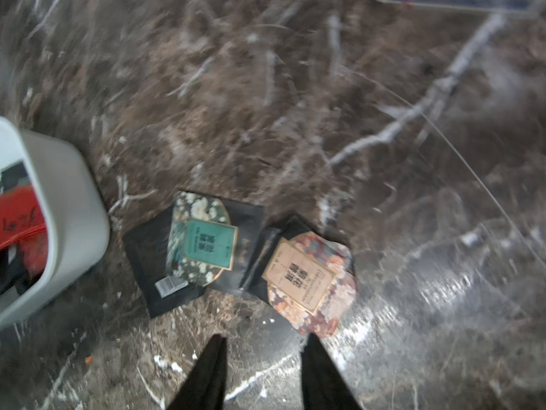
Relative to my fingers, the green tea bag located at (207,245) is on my left.
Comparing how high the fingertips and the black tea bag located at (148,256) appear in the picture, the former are lower.
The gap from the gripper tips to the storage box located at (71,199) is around 23.4 cm.
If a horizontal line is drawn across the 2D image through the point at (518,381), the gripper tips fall above it.
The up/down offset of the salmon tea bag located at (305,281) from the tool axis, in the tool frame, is 4.3 cm down.
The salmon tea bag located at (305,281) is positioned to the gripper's right.
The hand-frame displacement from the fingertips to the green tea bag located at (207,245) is 5.1 cm left, 3.4 cm down and 11.4 cm forward.
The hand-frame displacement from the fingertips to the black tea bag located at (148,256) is 11.7 cm left, 5.8 cm down and 13.0 cm forward.
